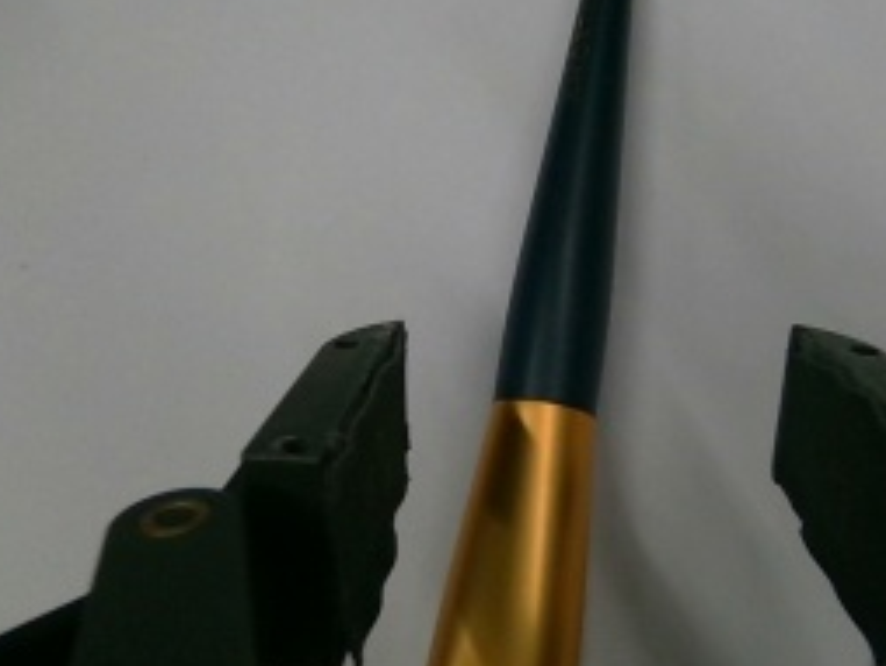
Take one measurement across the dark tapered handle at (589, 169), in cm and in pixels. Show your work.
Physical span ≈ 1.4 cm
Edge pixels: (541, 162), (620, 175)
Span in pixels = √((620 − 541)² + (175 − 162)²) = 80 px
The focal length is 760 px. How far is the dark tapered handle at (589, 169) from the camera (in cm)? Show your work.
Distance from the camera = focal length × physical span / span in pixels = 760 × 1.4 / 80 = 13.3 cm
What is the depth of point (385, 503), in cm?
8.5
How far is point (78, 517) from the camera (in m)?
0.134
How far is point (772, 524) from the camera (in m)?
0.122
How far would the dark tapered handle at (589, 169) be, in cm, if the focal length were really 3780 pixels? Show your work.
Distance from the camera = focal length × physical span / span in pixels = 3780 × 1.4 / 80 = 66.2 cm
